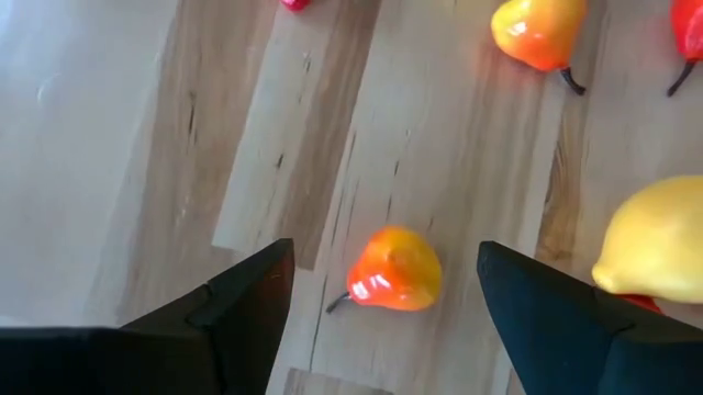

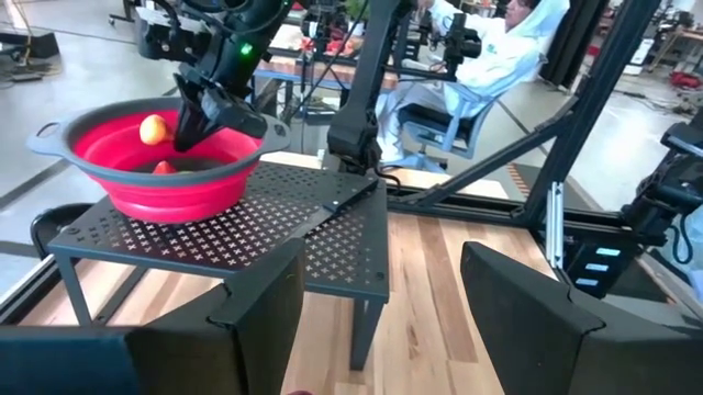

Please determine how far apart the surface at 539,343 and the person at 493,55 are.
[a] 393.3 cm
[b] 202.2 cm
[b] 202.2 cm
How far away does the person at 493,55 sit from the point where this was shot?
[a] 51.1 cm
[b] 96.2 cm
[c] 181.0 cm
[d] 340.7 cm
[c] 181.0 cm
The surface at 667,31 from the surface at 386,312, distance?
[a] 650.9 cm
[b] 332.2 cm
[a] 650.9 cm
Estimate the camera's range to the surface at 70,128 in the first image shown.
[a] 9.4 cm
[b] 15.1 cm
[b] 15.1 cm
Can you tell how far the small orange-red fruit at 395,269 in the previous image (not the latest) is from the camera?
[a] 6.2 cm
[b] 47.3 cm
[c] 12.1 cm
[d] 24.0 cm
[c] 12.1 cm
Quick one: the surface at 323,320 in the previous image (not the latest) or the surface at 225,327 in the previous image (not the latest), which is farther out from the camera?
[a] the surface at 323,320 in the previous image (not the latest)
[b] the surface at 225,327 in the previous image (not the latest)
[a] the surface at 323,320 in the previous image (not the latest)
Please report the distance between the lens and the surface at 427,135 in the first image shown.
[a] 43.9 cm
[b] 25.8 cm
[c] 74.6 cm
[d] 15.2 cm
[d] 15.2 cm
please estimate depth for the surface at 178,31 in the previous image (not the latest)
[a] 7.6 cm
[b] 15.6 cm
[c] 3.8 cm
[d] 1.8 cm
[b] 15.6 cm
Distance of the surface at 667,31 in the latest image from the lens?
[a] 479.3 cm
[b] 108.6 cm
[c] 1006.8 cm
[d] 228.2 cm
[a] 479.3 cm
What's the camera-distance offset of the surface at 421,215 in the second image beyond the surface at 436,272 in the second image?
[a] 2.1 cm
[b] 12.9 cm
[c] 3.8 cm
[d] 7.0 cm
[b] 12.9 cm
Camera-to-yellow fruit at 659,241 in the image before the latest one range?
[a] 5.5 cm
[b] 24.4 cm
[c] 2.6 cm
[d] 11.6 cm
[d] 11.6 cm
